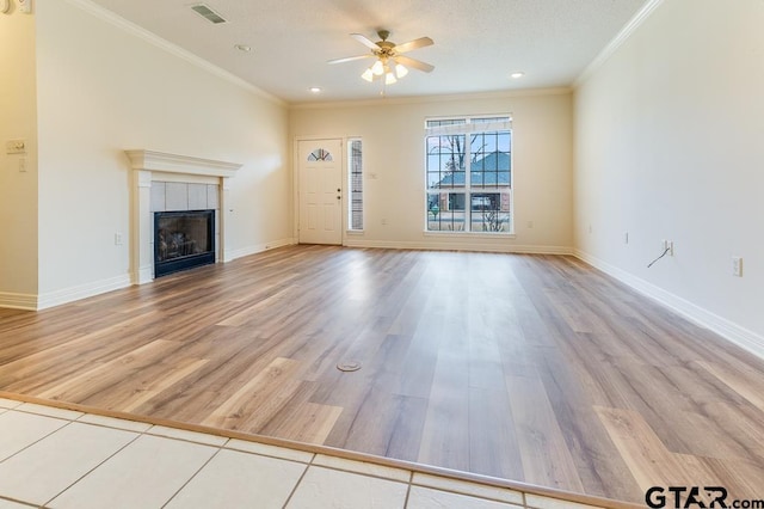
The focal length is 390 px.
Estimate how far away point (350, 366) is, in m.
2.09
